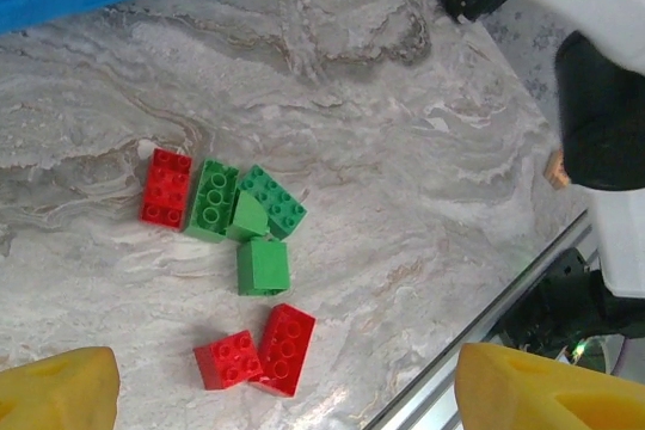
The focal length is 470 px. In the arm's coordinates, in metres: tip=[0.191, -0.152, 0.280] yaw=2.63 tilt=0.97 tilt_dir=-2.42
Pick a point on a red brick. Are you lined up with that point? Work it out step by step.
Red brick: pixel (167, 189)
Where the gripper would land if lowered vertically: (111, 402)
Gap right in the image ≈ 0.018 m
Gap up in the image ≈ 0.154 m
Image right, in the arm's axes = (cos(yaw), sin(yaw)) = (cos(2.63), sin(2.63)) = (-0.872, 0.490)
Image up, in the arm's axes = (-sin(yaw), cos(yaw)) = (-0.490, -0.872)
Move = gap right × image right + gap up × image up = 0.018 × (-0.872, 0.490) + 0.154 × (-0.490, -0.872) = (-0.091, -0.125) m
Target = tip + move = (0.191, -0.152) + (-0.091, -0.125) = (0.100, -0.277) m
Distance to move = √((-0.091)² + (-0.125)²) = 0.155 m
Lined up (within 0.02 m)? 0.155 ≥ 0.02, so no
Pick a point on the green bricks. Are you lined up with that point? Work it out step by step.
Green bricks: pixel (250, 213)
Where the gripper would land if lowered vertically: (111, 402)
Gap right in the image ≈ 0.084 m
Gap up in the image ≈ 0.141 m
Image right, in the arm's axes = (cos(yaw), sin(yaw)) = (cos(2.63), sin(2.63)) = (-0.872, 0.490)
Image up, in the arm's axes = (-sin(yaw), cos(yaw)) = (-0.490, -0.872)
Move = gap right × image right + gap up × image up = 0.084 × (-0.872, 0.490) + 0.141 × (-0.490, -0.872) = (-0.142, -0.082) m
Target = tip + move = (0.191, -0.152) + (-0.142, -0.082) = (0.049, -0.234) m
Distance to move = √((-0.142)² + (-0.082)²) = 0.164 m
Lined up (within 0.02 m)? 0.164 ≥ 0.02, so no
